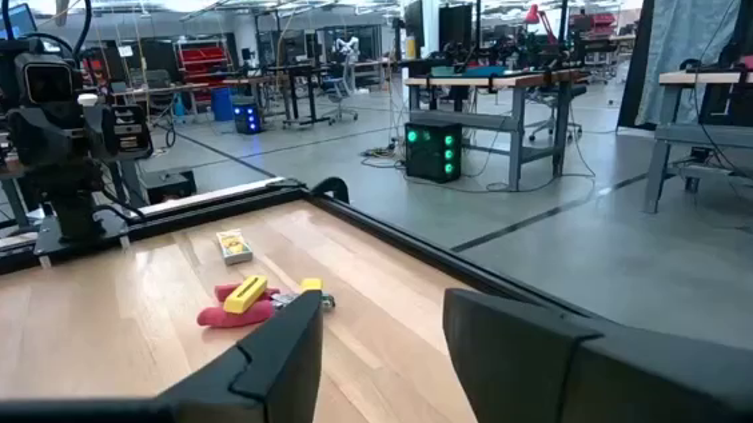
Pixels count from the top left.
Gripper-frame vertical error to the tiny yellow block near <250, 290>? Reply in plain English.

Go 150 millimetres down.

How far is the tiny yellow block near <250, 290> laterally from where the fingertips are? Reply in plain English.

Looks like 109 millimetres to the left.

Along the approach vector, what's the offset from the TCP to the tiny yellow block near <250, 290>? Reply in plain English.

About 296 millimetres along the axis.

